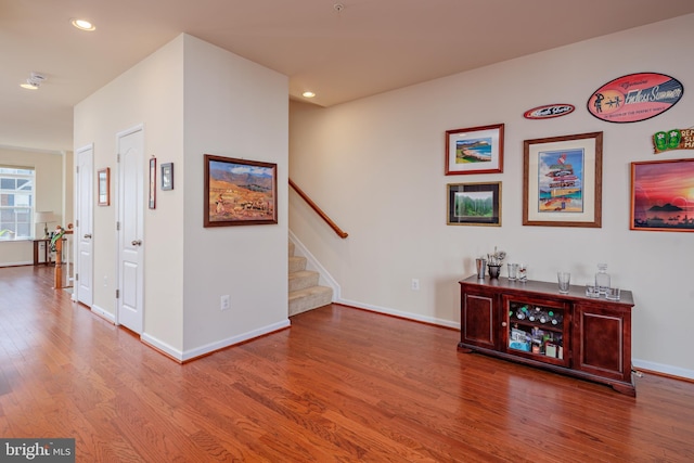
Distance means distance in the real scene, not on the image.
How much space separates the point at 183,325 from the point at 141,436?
1.08 metres

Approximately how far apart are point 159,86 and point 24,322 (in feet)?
10.2

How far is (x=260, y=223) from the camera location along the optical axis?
3.57m

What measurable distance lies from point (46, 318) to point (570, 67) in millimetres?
6096

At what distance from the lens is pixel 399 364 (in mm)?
2961

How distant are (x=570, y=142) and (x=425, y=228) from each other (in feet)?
5.28

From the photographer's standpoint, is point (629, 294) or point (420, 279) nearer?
point (629, 294)

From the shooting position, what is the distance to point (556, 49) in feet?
10.4

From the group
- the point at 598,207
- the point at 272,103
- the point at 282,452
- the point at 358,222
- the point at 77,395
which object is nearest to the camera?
the point at 282,452

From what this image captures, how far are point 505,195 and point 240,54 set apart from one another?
9.47 feet

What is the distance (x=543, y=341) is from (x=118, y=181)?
446 centimetres

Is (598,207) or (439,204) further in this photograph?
(439,204)

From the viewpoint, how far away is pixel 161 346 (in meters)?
3.20

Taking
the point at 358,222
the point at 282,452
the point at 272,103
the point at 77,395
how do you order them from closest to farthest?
the point at 282,452 < the point at 77,395 < the point at 272,103 < the point at 358,222

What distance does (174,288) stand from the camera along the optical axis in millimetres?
3080

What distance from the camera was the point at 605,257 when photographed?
9.82 ft

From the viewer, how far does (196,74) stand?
3.02 meters

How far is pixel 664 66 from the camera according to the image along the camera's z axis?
9.01 feet

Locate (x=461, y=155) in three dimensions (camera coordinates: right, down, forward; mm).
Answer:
(1213, -805, 3752)

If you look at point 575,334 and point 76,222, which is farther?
point 76,222

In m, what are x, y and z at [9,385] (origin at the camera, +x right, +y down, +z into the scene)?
(-2.42, 1.10, 2.54)

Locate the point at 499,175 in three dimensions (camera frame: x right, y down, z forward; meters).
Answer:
(1.52, -0.56, 3.53)

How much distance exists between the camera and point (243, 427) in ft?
6.83
